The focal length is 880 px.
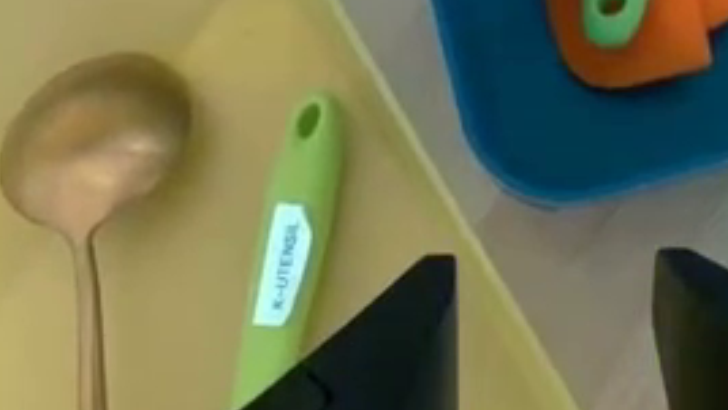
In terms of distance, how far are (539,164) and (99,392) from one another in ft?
0.401

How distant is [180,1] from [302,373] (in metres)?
0.185

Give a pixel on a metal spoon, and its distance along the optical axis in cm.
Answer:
(91,185), 22.2 cm

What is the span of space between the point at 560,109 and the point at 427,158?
0.036 meters

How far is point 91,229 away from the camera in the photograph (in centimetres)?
22.7

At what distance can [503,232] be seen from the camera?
0.216m

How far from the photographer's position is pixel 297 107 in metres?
0.225

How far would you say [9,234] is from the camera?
242mm

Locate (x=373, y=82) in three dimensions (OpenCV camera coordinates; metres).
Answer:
(0.003, -0.032, 0.228)

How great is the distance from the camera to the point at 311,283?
21.7 cm

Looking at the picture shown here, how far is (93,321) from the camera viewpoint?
23.3 centimetres

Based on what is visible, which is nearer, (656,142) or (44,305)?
(656,142)

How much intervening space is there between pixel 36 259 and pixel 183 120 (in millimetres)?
54

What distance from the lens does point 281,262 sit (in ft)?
0.704

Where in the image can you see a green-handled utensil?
(281, 253)

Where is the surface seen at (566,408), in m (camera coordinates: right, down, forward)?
(0.048, 0.047, 0.206)

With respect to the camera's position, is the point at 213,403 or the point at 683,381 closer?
the point at 683,381

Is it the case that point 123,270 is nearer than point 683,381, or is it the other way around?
point 683,381

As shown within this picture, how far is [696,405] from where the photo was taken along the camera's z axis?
8.9 centimetres
